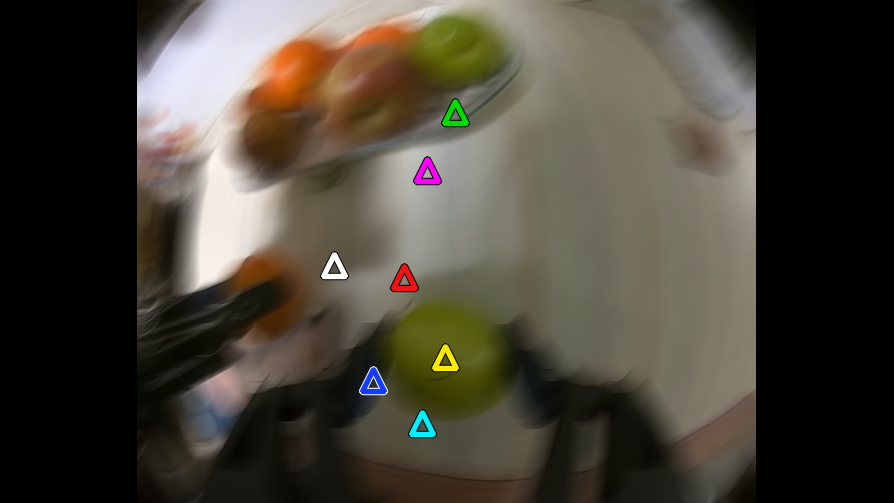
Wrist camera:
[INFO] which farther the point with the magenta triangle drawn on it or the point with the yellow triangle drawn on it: the point with the magenta triangle drawn on it
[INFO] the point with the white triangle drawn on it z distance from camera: 15.6 centimeters
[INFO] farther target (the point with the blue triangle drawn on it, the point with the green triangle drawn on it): the point with the green triangle drawn on it
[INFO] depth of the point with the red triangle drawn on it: 14.1 centimeters
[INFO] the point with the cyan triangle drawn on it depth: 13.2 centimeters
